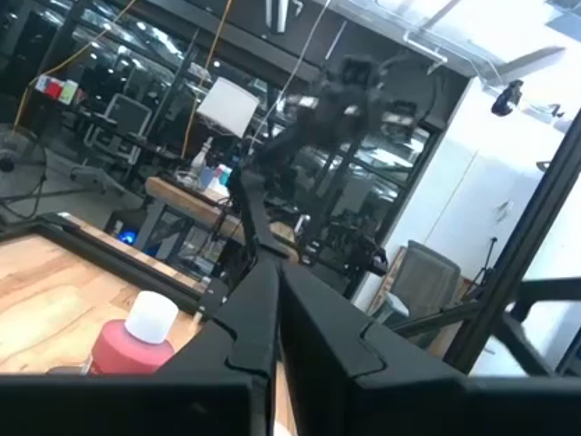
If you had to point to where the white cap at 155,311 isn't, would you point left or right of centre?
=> right
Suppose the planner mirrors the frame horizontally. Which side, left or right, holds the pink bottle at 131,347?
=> right
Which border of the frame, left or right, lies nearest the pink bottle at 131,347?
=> left
